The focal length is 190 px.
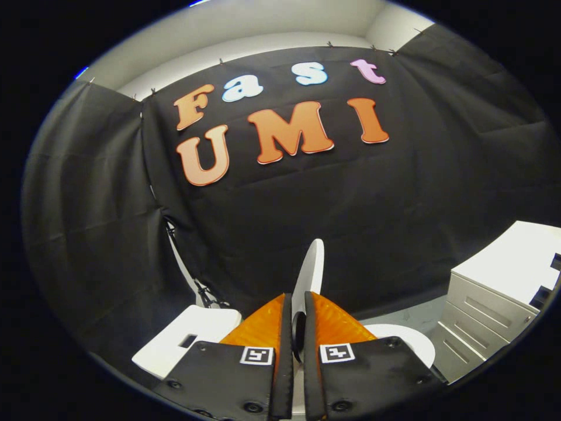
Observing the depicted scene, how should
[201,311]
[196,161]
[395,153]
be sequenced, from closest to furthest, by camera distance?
[201,311] < [395,153] < [196,161]

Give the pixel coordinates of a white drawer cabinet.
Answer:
(502,292)

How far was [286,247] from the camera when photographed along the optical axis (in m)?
1.013

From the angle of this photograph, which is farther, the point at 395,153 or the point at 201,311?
the point at 395,153

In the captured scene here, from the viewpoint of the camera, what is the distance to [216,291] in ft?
3.893

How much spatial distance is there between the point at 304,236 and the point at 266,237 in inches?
8.05

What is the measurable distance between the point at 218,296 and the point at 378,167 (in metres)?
1.390

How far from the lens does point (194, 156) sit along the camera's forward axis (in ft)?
3.226

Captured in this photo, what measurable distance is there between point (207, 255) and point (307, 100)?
122.4 cm

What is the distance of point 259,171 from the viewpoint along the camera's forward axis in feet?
3.109

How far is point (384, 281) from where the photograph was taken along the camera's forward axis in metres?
0.984

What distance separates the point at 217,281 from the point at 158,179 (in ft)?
2.820

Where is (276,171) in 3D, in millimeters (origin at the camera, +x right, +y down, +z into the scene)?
(-24, -226, 939)

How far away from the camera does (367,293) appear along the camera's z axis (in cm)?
101.4

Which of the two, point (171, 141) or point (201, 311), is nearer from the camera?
point (201, 311)

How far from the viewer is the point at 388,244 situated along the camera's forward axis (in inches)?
37.10

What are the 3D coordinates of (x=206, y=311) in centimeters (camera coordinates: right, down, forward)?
(-22.8, 33.9, 46.4)

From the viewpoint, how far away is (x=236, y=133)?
3.059 feet

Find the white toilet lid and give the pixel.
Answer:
(312, 266)
